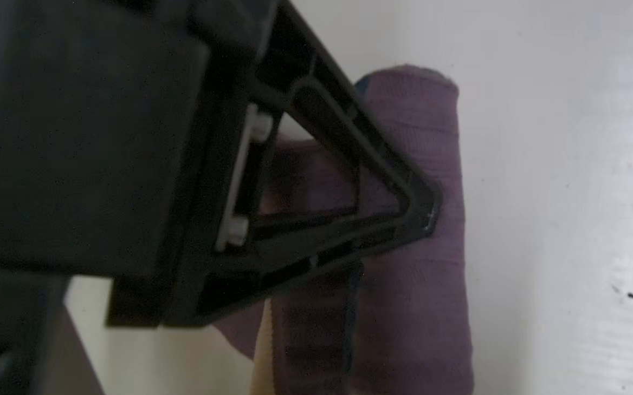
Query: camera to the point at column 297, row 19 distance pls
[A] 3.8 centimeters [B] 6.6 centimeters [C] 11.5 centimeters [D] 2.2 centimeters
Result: [B] 6.6 centimeters
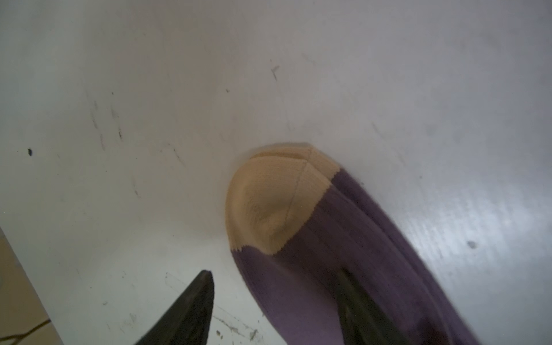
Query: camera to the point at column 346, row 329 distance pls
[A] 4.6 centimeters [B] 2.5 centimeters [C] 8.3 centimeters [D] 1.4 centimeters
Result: [C] 8.3 centimeters
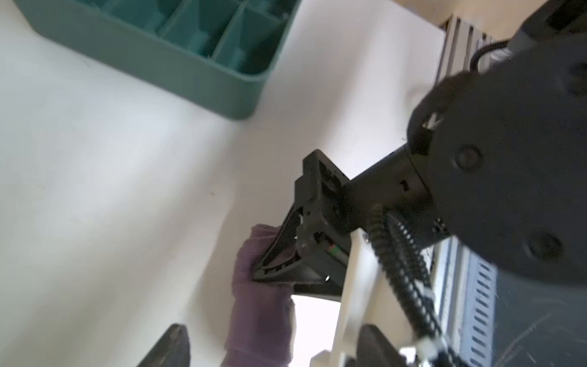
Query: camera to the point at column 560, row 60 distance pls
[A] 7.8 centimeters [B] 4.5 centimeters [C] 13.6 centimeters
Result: [A] 7.8 centimeters
